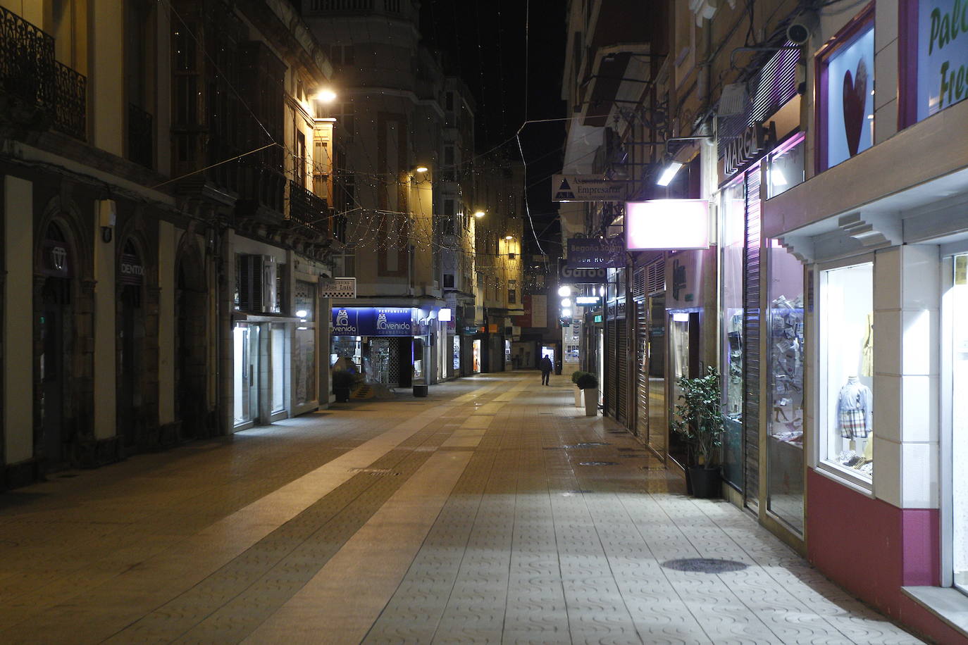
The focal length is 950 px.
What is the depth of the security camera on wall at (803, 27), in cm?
853.9
